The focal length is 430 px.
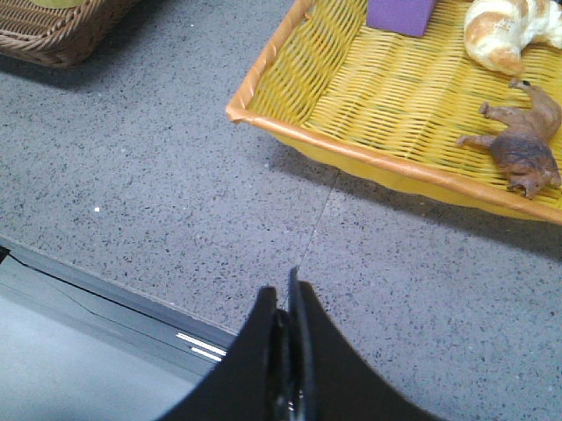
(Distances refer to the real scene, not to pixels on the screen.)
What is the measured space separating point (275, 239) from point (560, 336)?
20.6 cm

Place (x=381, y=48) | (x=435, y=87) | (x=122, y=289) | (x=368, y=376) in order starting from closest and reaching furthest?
(x=368, y=376) < (x=122, y=289) < (x=435, y=87) < (x=381, y=48)

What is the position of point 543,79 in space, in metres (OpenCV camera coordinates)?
(0.245, -0.112, 0.403)

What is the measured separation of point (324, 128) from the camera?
14.82 inches

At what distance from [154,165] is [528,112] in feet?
1.01

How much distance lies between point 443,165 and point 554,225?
0.09 m

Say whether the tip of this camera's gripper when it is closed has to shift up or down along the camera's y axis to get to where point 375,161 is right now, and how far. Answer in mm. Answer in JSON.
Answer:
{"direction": "up", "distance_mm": 57}

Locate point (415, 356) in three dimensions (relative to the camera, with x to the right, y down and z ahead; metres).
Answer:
(0.091, 0.104, 0.289)

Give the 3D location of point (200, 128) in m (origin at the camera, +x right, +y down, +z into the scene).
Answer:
(-0.072, -0.067, 0.402)

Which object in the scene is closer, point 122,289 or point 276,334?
point 276,334

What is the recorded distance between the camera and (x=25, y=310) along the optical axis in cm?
115.0

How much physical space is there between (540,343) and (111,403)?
3.268 ft

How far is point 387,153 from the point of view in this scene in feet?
1.18

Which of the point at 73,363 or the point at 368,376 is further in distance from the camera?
the point at 73,363

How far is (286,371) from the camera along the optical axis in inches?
3.85

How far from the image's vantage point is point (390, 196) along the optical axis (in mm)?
353

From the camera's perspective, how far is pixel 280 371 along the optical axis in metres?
0.09

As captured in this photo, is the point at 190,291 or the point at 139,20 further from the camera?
the point at 139,20

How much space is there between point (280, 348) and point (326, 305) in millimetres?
224

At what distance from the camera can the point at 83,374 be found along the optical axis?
3.471ft

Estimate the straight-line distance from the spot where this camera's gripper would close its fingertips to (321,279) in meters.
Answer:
0.21

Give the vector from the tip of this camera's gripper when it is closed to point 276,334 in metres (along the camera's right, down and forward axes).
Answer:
(-0.003, -0.004, -0.027)

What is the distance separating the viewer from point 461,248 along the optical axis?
327 mm

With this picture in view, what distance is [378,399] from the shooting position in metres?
0.07

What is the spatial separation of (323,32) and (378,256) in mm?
217

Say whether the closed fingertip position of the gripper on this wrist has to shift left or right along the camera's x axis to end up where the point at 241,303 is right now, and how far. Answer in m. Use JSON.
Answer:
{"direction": "left", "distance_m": 0.029}

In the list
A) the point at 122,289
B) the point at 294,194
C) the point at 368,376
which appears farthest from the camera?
the point at 294,194
